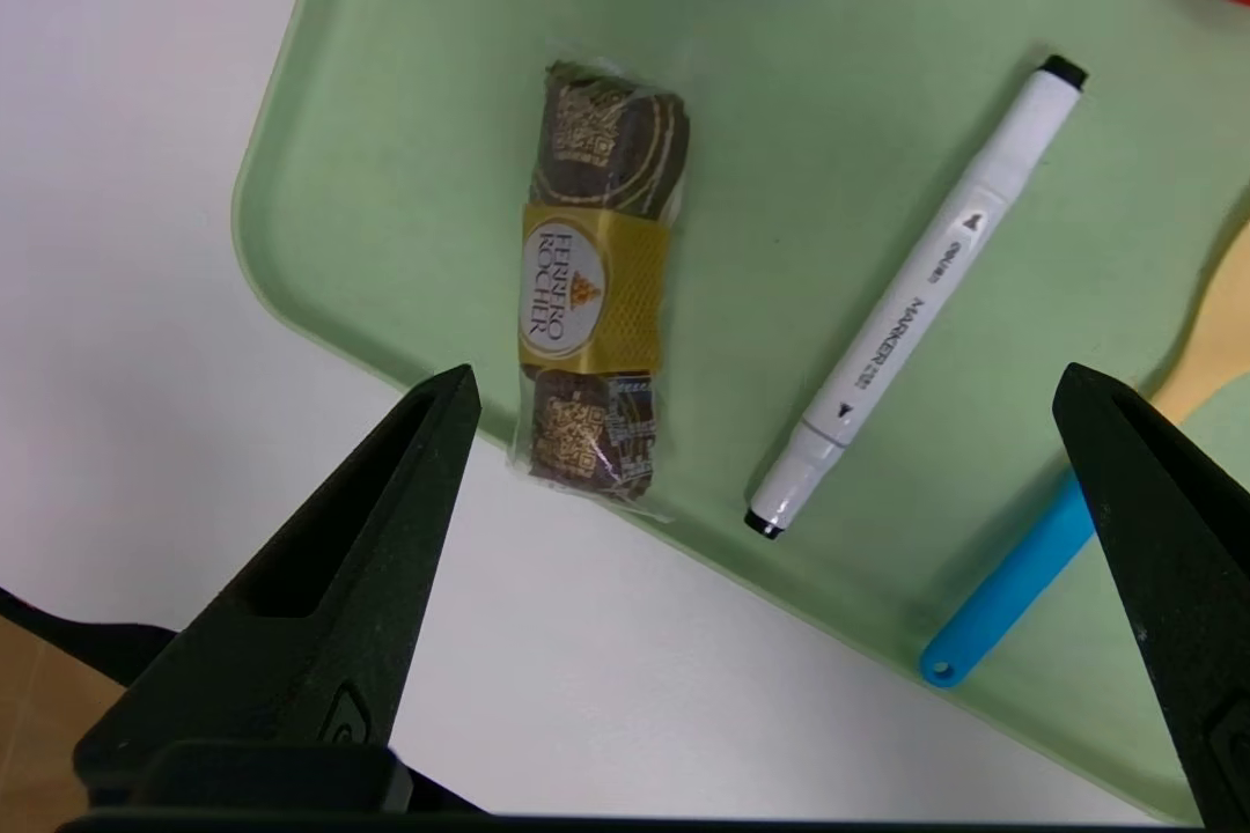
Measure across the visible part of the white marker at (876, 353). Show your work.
Physical size ≈ 15.2 cm
Edges: (756, 530), (1072, 65)
Size in the image = √((1072 - 756)² + (530 - 65)²) = 562 px
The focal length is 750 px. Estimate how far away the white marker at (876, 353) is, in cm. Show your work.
Depth = focal length × physical size / size in the image = 750 × 15.2 / 562 = 20.3 cm
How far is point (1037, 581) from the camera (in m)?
0.217
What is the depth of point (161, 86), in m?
0.244
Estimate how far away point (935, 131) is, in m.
0.211
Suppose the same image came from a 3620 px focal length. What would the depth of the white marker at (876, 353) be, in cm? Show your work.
Depth = focal length × physical size / size in the image = 3620 × 15.2 / 562 = 97.9 cm
